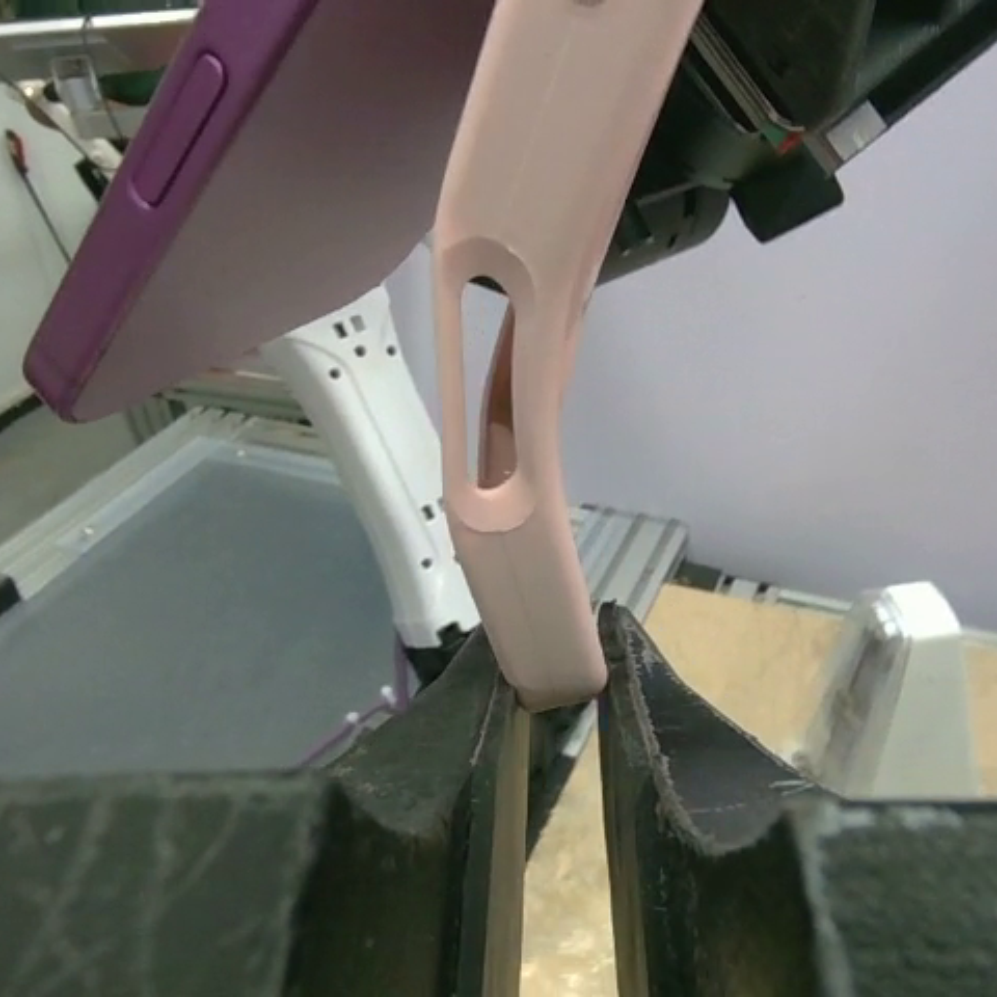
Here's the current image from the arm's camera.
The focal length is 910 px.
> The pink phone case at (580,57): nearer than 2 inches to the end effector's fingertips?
No
